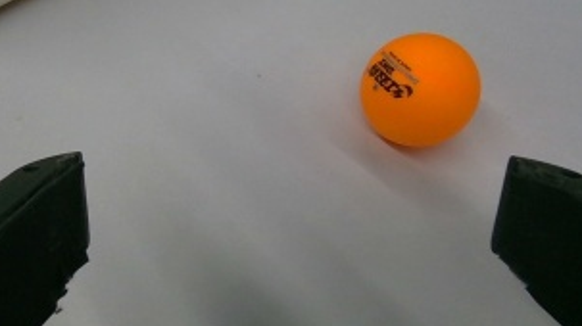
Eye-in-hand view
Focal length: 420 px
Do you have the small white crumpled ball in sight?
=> Nope
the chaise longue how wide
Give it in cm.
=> I don't see a chaise longue.
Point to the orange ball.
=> column 419, row 89
